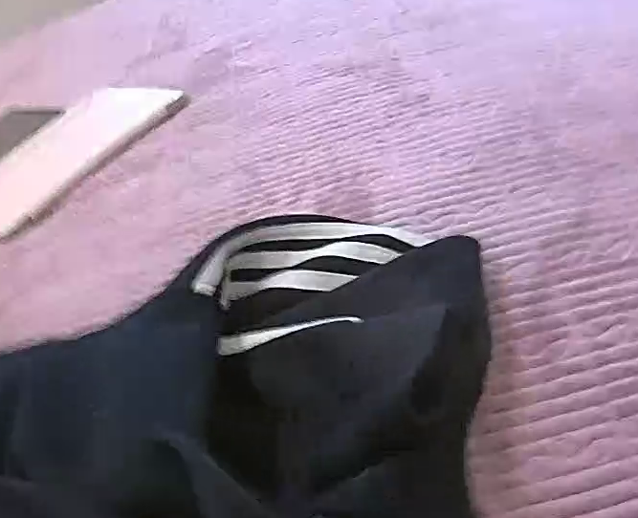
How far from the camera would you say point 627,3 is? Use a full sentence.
The range from the camera to point 627,3 is 67.7 cm.

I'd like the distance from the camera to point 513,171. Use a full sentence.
The z-distance from the camera to point 513,171 is 47.8 cm.

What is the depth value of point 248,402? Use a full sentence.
From where the picture was taken, point 248,402 is about 32.3 cm away.

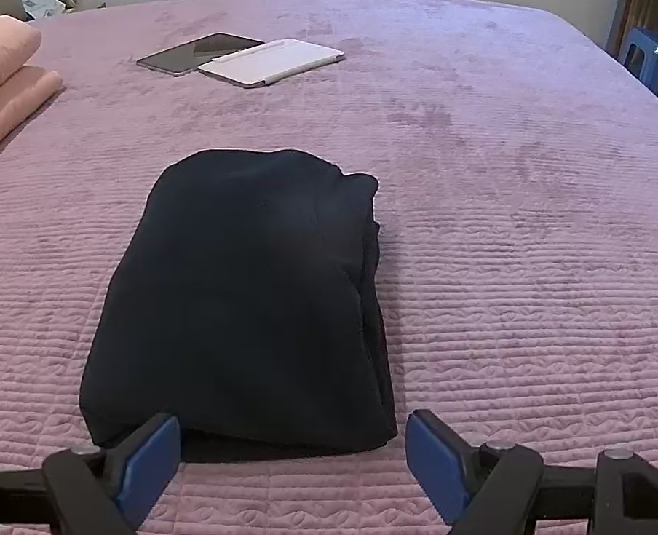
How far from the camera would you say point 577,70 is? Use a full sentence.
The range from the camera to point 577,70 is 107.4 cm.

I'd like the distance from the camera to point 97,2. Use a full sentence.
The z-distance from the camera to point 97,2 is 213.2 cm.

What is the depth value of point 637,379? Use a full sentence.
From where the picture was taken, point 637,379 is about 42.6 cm away.

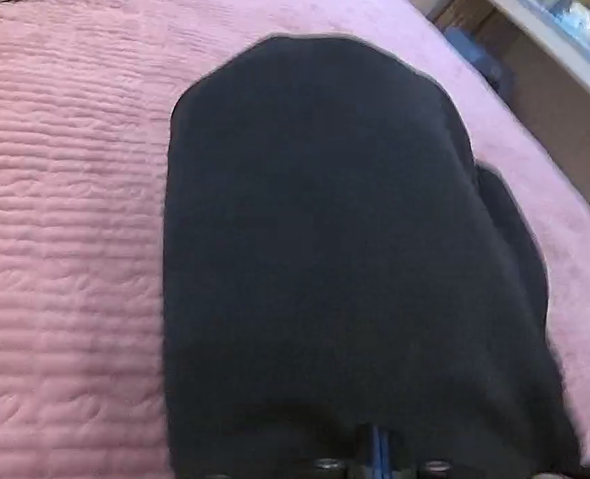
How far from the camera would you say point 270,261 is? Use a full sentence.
The range from the camera to point 270,261 is 17.5 cm.

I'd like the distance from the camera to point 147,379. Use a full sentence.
The z-distance from the camera to point 147,379 is 21.3 cm.

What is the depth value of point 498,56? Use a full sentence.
From where the picture was taken, point 498,56 is about 216.2 cm away.

